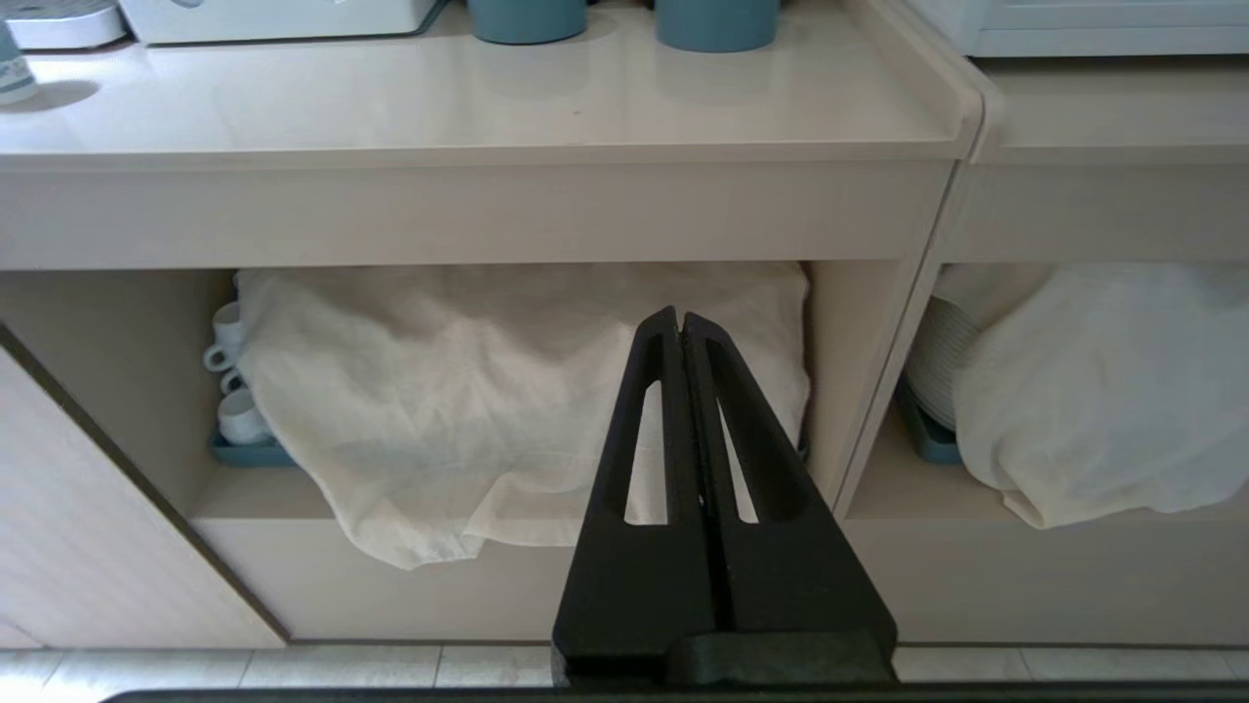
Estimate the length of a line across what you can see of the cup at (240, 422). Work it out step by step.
Physical size ≈ 7.3 cm
Opposite edges: (227, 395), (252, 444)
Apparent size = √((252 − 227)² + (444 − 395)²) = 55 px
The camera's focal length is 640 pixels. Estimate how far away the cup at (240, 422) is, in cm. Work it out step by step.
Distance from the camera = focal length × physical size ÷ apparent size = 640 × 7.3 ÷ 55 = 84.9 cm
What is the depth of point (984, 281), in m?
0.726
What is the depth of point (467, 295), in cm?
77.7
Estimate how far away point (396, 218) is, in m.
0.498
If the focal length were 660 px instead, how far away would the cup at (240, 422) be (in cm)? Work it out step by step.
Distance from the camera = focal length × physical size ÷ apparent size = 660 × 7.3 ÷ 55 = 87.6 cm
